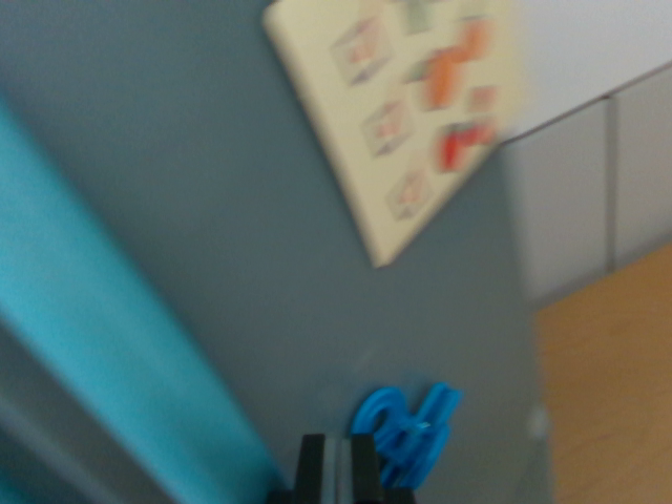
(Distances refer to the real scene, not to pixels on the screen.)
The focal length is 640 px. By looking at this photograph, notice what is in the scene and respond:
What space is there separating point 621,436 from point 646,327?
0.110 meters

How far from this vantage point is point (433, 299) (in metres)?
0.204

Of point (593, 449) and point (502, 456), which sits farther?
point (593, 449)

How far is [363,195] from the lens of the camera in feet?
0.524

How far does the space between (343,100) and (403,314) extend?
0.071m

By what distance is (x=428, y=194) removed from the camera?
18.5cm

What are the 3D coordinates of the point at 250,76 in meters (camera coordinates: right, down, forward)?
(-0.017, -0.035, 0.123)

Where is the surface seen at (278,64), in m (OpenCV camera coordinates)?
(-0.012, -0.039, 0.128)

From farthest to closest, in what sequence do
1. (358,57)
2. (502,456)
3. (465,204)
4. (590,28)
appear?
(590,28) > (502,456) > (465,204) > (358,57)

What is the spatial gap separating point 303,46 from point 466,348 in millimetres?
136

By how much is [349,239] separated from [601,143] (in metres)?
0.464

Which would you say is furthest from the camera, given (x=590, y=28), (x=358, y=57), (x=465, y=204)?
(x=590, y=28)

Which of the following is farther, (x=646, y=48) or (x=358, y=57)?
(x=646, y=48)

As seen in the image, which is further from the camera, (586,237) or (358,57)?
(586,237)

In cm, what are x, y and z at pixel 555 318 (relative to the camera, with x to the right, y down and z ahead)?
(20.0, 5.6, 59.9)

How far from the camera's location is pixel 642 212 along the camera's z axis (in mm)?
624

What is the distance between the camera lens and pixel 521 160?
1.756 ft

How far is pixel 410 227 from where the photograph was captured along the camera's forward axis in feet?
0.594

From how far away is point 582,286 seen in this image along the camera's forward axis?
649 millimetres

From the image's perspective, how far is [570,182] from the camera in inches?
22.38

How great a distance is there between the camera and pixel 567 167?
558 mm

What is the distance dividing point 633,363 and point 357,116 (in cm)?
47.5

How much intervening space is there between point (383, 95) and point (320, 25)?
28 millimetres
